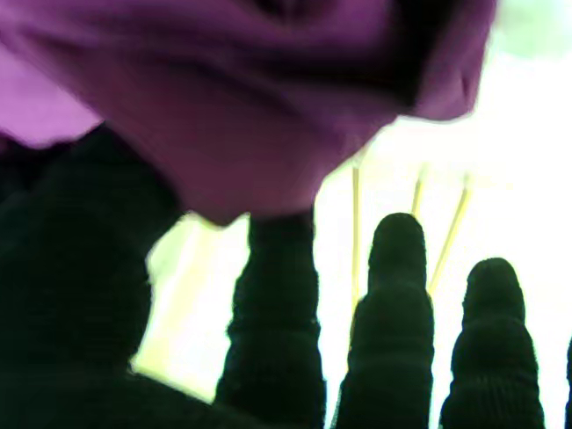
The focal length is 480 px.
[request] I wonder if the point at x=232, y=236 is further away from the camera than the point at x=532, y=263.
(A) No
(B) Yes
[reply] (B)
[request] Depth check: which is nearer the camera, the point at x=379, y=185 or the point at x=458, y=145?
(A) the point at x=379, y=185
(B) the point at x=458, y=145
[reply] (B)
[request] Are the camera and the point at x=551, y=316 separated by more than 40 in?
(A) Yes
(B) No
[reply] (B)
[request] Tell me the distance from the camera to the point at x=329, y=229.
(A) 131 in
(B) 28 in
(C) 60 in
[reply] (B)
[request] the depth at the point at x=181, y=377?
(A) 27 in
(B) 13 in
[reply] (A)
